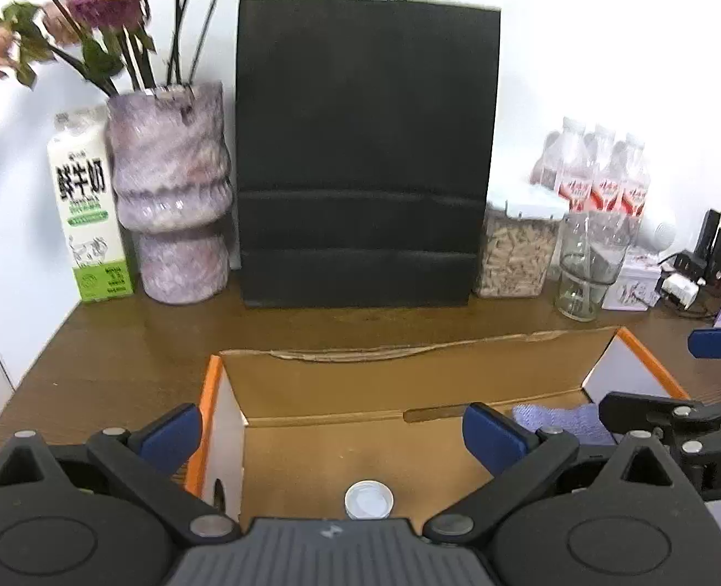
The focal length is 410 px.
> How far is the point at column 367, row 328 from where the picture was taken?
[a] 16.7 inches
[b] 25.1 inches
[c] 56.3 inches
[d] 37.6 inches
[a]
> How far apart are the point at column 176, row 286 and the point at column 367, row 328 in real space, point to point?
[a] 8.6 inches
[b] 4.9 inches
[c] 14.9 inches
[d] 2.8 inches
[a]
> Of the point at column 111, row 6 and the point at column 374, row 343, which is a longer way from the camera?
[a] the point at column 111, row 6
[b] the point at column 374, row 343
[b]
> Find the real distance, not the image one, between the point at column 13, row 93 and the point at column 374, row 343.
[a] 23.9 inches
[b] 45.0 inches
[a]
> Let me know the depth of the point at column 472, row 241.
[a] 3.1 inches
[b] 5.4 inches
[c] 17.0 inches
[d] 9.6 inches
[c]
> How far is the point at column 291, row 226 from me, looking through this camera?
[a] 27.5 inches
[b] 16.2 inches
[b]
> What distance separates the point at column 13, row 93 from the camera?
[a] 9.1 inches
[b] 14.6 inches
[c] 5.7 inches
[b]
